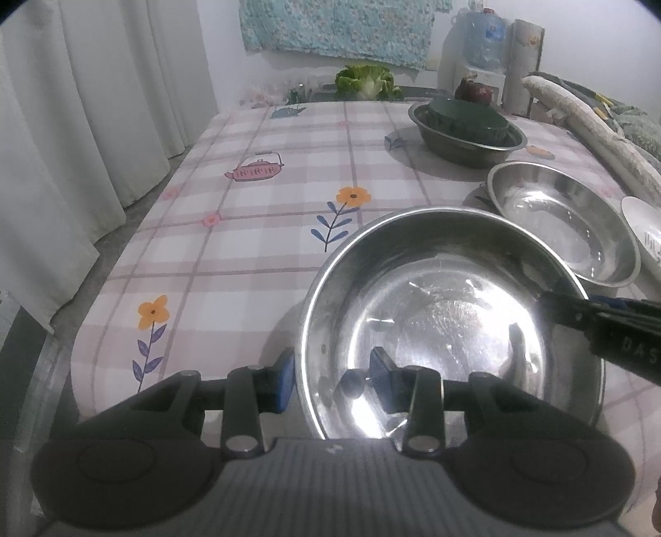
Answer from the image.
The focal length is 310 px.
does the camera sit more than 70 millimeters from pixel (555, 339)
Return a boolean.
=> true
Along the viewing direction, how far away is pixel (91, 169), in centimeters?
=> 87.4 centimeters
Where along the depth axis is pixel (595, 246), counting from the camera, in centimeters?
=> 25.3 centimeters
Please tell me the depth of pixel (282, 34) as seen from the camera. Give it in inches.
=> 59.7 inches
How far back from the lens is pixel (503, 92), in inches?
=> 61.8 inches
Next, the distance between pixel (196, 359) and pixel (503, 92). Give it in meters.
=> 2.296 meters
